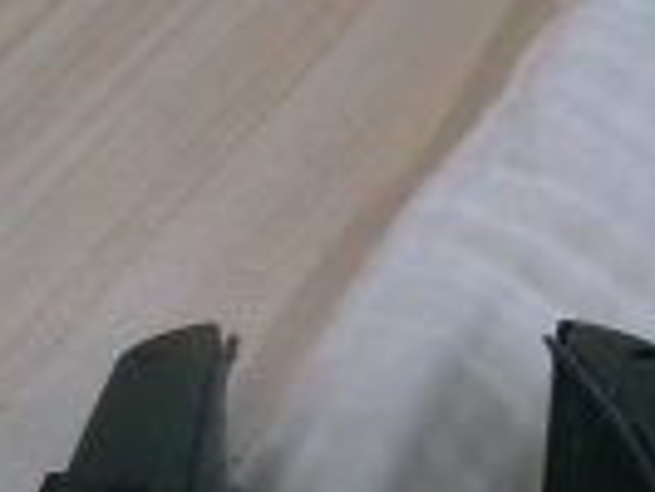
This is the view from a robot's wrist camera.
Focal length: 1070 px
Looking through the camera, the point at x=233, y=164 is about 14 centimeters away.
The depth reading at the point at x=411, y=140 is 15 centimeters.
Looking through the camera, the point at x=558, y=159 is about 14 centimeters away.
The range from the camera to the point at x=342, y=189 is 14 centimeters.
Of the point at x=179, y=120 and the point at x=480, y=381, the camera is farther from the point at x=179, y=120.
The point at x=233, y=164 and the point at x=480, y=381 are 5 centimeters apart.
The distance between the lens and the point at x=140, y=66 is 14 centimeters.
